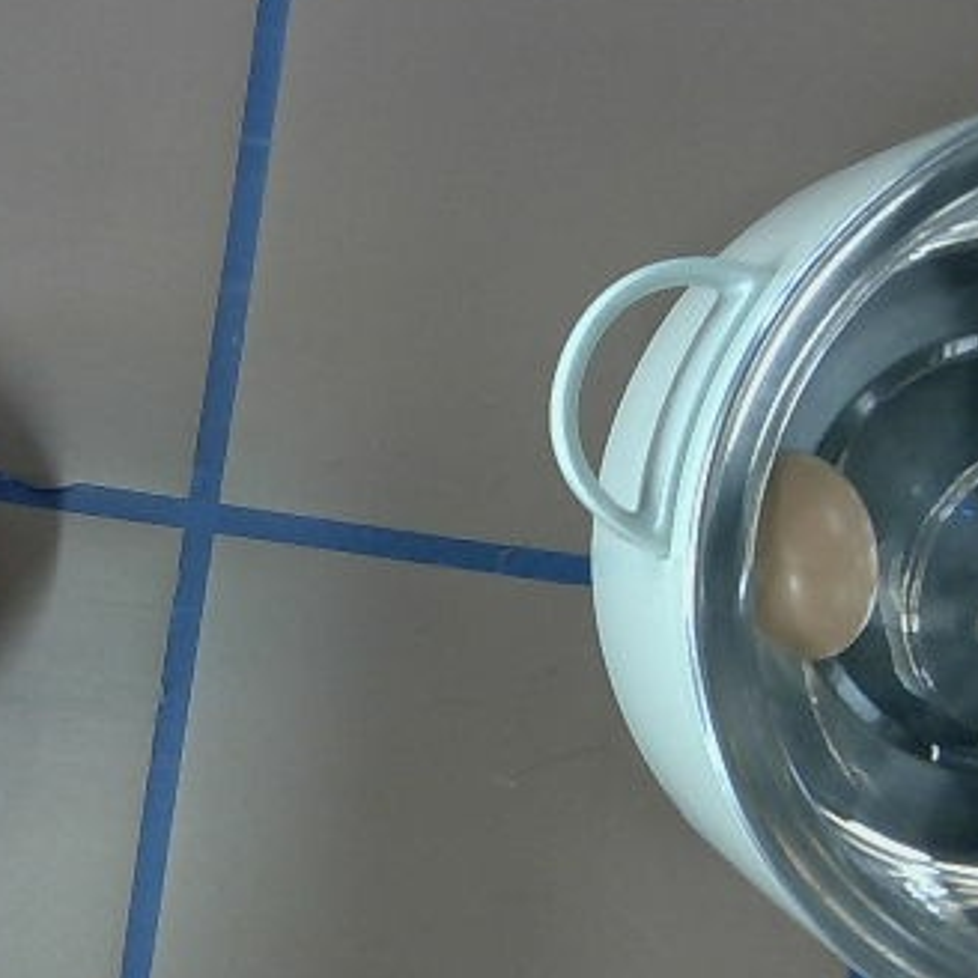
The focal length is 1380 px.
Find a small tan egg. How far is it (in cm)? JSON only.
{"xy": [818, 565], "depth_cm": 37.9}
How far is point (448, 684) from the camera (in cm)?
45.3
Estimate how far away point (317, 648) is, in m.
0.451
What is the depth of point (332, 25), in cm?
44.0
